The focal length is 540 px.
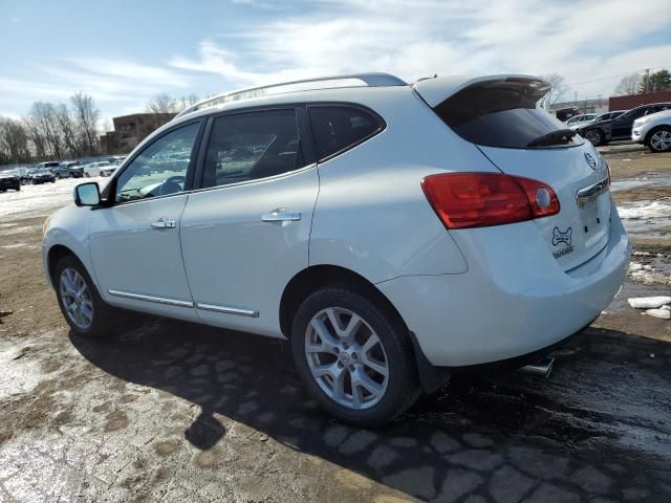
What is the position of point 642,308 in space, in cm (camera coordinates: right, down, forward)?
(242, 45, 424)

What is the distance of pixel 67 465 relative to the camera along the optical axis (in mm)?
2873

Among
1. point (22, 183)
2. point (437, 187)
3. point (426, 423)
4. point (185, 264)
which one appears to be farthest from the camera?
point (22, 183)

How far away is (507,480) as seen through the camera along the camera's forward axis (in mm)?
2375

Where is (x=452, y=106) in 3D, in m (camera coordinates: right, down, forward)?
(0.58, -0.72, 2.67)

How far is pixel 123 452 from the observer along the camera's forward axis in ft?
9.67

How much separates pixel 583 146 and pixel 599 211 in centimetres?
41

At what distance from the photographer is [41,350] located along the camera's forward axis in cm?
466

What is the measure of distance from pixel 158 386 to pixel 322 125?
7.02 feet

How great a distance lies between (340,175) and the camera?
280cm

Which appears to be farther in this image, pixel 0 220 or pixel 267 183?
pixel 0 220

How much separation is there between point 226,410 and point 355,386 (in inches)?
35.5

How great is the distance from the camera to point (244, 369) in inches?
152

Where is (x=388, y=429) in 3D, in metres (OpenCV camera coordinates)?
(0.28, 0.96, 2.89)

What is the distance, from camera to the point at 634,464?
2402mm

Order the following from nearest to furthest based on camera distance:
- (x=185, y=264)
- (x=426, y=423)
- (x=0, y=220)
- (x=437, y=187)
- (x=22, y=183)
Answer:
(x=437, y=187)
(x=426, y=423)
(x=185, y=264)
(x=0, y=220)
(x=22, y=183)

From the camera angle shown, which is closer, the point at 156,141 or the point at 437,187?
the point at 437,187

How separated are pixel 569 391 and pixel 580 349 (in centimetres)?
63

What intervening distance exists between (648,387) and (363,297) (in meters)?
1.77

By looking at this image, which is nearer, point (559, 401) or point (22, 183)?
point (559, 401)

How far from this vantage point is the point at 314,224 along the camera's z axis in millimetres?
2789

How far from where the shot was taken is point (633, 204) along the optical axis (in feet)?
28.9

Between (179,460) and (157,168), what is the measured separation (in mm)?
2158
